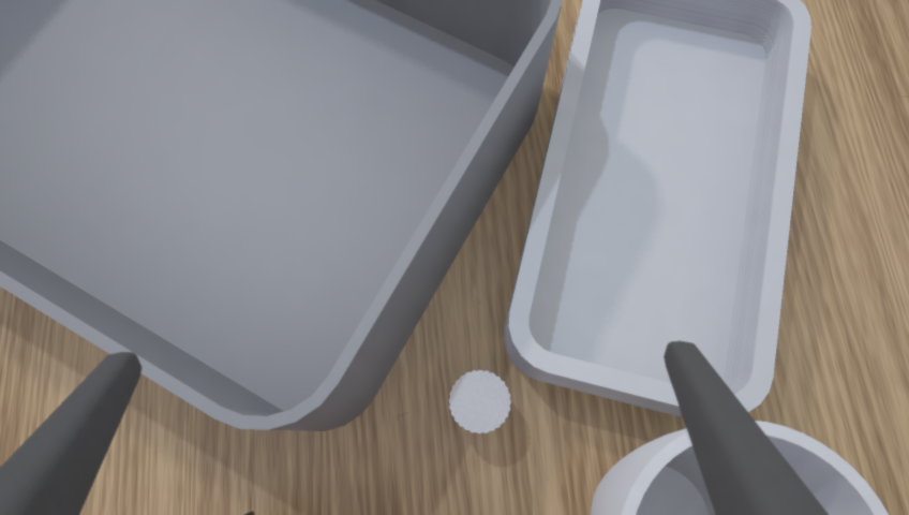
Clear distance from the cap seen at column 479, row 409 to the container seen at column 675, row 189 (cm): 1 cm
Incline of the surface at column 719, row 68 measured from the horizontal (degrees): 0 deg
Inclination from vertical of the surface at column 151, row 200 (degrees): 90 deg
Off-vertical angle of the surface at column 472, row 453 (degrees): 90 deg
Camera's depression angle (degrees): 74 deg
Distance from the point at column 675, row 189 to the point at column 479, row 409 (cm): 11 cm
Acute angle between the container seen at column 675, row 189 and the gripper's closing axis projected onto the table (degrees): 74 deg
